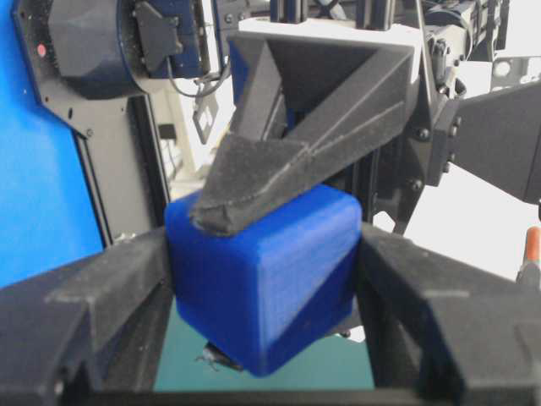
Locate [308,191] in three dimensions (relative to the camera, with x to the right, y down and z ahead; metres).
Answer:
(0.010, -0.005, 0.139)

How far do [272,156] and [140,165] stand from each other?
0.616 metres

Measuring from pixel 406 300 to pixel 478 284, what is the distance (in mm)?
13

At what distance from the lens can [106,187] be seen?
0.647 metres

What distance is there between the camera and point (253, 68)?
0.570 ft

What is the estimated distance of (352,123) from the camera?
0.150 m

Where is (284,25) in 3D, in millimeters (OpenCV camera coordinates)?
(6, -63, 189)

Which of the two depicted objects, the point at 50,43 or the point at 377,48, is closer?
the point at 377,48

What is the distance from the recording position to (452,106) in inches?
9.18

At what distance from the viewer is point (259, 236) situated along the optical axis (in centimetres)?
11.8

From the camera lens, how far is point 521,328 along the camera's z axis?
0.265ft

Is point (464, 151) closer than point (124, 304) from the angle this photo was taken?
No

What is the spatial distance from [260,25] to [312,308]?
10.5cm

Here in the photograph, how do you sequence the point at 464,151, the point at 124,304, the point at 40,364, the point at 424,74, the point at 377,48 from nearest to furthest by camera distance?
the point at 40,364 → the point at 124,304 → the point at 377,48 → the point at 424,74 → the point at 464,151

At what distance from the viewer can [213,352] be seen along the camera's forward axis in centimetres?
15.3

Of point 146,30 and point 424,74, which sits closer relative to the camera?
point 424,74

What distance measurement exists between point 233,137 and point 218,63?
44.2 centimetres

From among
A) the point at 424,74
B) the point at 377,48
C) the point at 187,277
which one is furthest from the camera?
the point at 424,74

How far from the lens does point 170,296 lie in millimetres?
147

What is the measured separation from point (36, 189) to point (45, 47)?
0.133 m

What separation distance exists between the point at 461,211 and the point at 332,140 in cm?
242.0

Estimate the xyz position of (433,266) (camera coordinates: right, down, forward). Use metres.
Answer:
(0.033, 0.011, 0.110)

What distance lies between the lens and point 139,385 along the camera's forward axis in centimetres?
12.3
